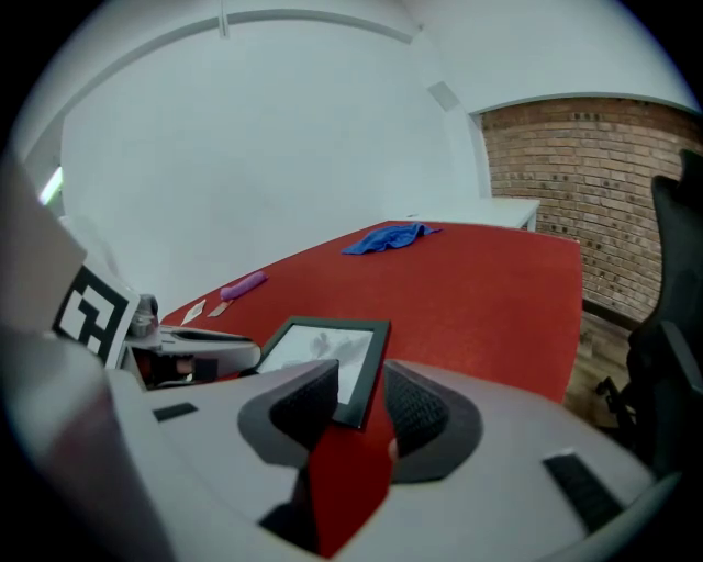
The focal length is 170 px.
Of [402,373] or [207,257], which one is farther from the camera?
[207,257]

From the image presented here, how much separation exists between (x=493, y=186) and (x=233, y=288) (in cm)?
176.0

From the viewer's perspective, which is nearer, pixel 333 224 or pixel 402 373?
pixel 402 373

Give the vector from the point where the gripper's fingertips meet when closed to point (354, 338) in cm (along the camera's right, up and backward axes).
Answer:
(0.5, -1.2, -7.1)

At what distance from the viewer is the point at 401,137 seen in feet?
2.498

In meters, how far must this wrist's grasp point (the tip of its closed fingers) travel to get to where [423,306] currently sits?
0.139

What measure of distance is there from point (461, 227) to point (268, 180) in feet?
2.447

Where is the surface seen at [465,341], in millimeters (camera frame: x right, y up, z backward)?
(108, -62, -142)

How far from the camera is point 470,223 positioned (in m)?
0.484

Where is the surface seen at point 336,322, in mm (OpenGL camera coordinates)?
(-26, -55, -211)

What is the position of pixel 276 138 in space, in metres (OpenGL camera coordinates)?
(-0.336, 0.593, -0.530)

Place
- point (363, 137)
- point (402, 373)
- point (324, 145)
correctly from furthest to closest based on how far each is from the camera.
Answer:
point (363, 137) → point (324, 145) → point (402, 373)

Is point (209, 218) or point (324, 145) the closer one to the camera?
point (209, 218)

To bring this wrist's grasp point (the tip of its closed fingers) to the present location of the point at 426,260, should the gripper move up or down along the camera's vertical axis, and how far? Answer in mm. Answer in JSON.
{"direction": "up", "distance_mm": 92}

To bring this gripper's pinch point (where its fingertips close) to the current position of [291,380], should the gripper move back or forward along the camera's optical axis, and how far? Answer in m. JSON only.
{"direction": "back", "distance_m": 0.032}

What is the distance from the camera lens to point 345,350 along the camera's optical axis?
0.165 m

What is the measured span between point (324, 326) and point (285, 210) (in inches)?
24.39

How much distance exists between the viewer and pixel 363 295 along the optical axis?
0.270m

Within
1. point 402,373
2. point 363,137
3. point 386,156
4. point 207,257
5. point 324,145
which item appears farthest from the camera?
point 386,156

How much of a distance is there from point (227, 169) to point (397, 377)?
2.730 feet

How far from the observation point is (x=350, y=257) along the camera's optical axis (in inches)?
18.26

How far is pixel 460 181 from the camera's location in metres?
1.027

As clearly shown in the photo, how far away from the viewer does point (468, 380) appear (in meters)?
0.066

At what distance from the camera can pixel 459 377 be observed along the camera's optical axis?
0.233 feet

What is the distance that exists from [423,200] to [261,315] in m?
1.059

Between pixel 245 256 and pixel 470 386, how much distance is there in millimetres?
778

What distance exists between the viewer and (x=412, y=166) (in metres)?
0.845
